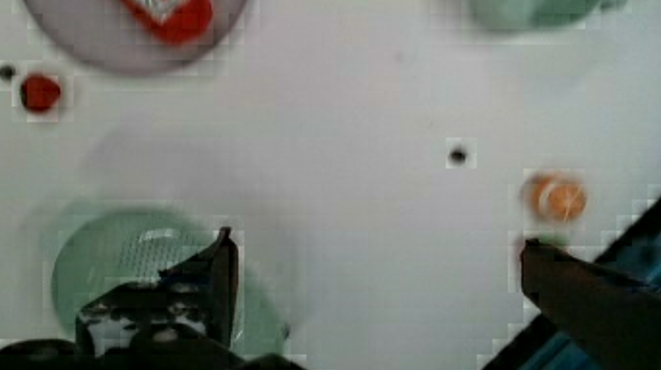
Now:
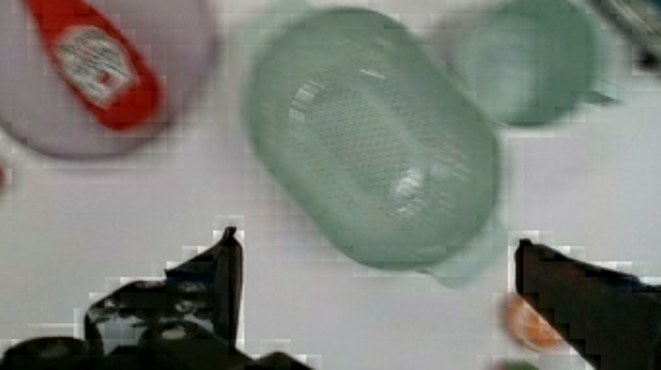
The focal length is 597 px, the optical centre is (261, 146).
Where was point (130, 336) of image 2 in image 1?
on the gripper
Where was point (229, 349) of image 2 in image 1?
on the gripper
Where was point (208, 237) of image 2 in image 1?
hidden
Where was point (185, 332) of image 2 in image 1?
on the gripper
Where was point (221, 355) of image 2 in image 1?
on the gripper
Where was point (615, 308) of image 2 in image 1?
on the gripper
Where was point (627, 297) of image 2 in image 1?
on the gripper
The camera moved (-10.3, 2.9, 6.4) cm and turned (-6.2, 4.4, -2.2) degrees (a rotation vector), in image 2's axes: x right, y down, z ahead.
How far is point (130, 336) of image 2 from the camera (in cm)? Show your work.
Match in image 1: it moves with the camera, so can't triangulate
Depth by eye ≈ 10.6 cm
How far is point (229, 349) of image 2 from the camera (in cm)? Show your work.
Match in image 1: it moves with the camera, so can't triangulate
Depth by eye ≈ 9.7 cm
